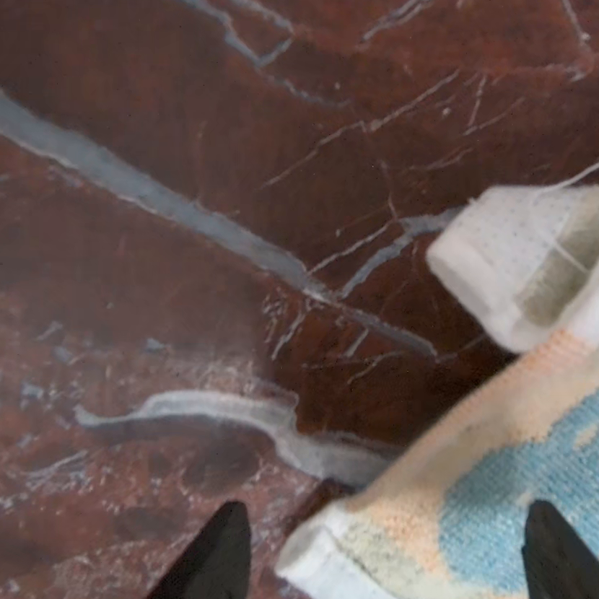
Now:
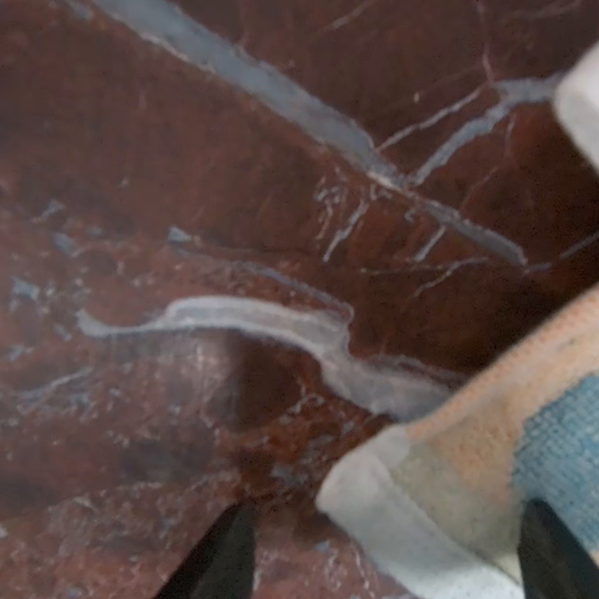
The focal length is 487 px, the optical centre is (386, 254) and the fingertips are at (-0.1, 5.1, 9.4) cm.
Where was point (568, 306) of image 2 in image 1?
[461, 402]
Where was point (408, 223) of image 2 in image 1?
[338, 327]
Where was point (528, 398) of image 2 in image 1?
[444, 473]
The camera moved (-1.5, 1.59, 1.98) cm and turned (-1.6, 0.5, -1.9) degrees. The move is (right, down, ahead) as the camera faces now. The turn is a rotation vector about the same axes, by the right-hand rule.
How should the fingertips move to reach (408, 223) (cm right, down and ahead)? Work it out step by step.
Match in image 1: (338, 327)
Lens distortion: small, but non-square pixels can throw off triangulation
Depth ≈ 8.2 cm
Right of the camera = (x - centre x) · depth / focal length = (408 - 386) · 8.2 / 487 = 0.4 cm
Down from the camera = (y - centre y) · depth / focal length = (223 - 254) · 8.2 / 487 = -0.5 cm
From the fingertips = (right, down, depth) - fingertips = (0.4, -0.5, 8.2) - (-0.1, 5.1, 9.4) = (0.5, -5.6, -1.2) cm
Between the fingers? no
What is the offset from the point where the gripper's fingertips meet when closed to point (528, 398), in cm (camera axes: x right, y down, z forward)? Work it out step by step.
Match in image 1: (444, 473)
Lens distortion: small
Without the rotation = (444, 473) rotated by (1.6, -0.5, 1.9) degrees = (432, 458)
Parallax in x = 432 - 528 = -96 px
Pixels from centre = 432 - 386 = 46 px
Depth = (focal length · move right - pixels from centre · move ahead) / parallax = (487 · (-1.5) - 46 · 1.98) / (-96) = (-730.5 - 91.08) / (-96) = -821.58 / (-96) = 8.6 cm
Right of the camera = (x - centre x) · depth / focal length = (528 - 386) · 8.6 / 487 = 2.5 cm
Down from the camera = (y - centre y) · depth / focal length = (398 - 254) · 8.6 / 487 = 2.5 cm
From the fingertips = (right, down, depth) - fingertips = (2.5, 2.5, 8.6) - (-0.1, 5.1, 9.4) = (2.6, -2.6, -0.8) cm
Between the fingers? no
